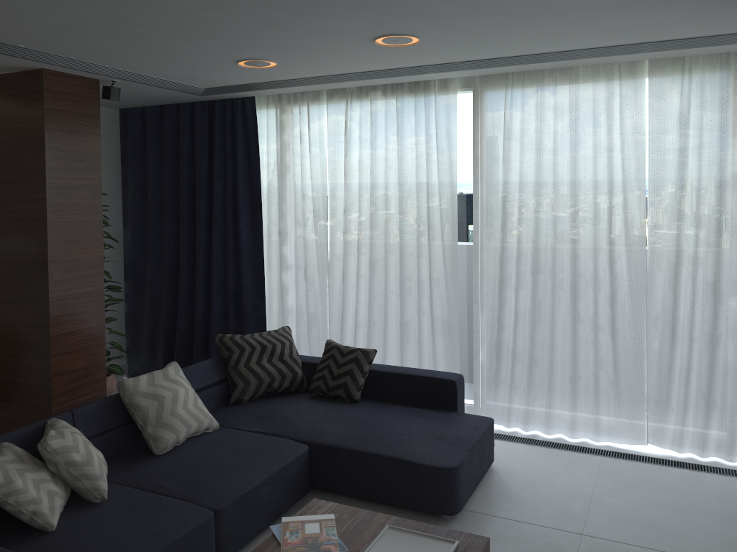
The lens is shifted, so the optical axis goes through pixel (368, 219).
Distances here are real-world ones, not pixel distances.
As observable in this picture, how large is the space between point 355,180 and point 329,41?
176cm

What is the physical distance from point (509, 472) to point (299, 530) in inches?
70.1

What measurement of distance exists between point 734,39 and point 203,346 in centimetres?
467

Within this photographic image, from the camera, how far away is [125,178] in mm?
6076

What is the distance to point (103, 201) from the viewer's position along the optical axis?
589 cm

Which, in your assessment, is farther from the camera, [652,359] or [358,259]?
[358,259]

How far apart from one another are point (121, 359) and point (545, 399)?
3.97 meters

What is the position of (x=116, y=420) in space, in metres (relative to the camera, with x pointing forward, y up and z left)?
(3.46, -1.10, 1.37)

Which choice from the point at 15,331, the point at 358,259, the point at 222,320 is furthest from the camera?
the point at 222,320

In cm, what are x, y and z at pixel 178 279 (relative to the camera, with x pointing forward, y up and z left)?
(588, -56, 175)

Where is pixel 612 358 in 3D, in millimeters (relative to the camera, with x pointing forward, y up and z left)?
(4246, -929, -1627)

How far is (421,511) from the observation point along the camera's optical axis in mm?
3410

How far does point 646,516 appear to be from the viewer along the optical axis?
3.34m

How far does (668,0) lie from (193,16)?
2.17 metres

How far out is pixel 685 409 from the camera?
407cm

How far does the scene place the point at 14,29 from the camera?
10.5 feet

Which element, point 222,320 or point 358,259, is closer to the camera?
point 358,259

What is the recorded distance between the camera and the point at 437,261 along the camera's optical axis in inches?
191

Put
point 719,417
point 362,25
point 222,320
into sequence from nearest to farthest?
1. point 362,25
2. point 719,417
3. point 222,320

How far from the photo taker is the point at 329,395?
169 inches

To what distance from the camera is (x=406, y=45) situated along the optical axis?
3.60m

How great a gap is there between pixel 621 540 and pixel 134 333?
182 inches

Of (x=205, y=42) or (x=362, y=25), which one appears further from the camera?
(x=205, y=42)
